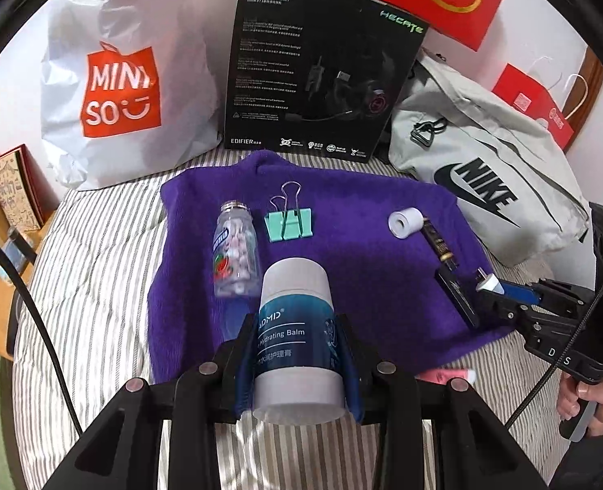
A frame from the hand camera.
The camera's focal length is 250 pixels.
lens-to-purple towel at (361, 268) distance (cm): 23.6
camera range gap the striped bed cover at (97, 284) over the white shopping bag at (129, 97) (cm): 2.6
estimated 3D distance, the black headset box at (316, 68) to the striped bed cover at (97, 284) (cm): 31.7
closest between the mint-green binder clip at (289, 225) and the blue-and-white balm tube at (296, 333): blue-and-white balm tube
